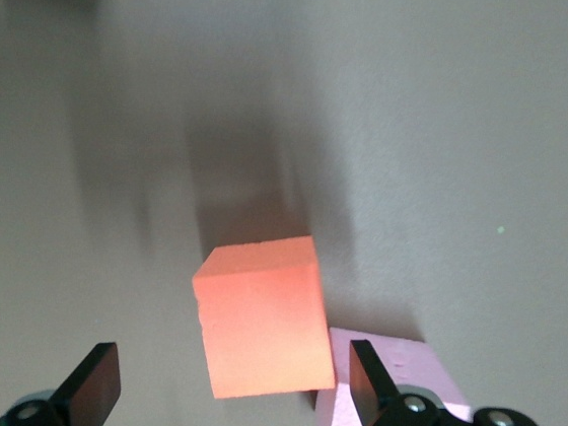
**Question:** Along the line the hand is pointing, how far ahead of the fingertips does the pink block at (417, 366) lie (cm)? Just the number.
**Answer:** 3

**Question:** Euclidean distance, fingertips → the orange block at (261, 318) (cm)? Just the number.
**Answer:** 2

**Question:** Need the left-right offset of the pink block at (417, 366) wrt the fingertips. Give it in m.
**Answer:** 0.09 right

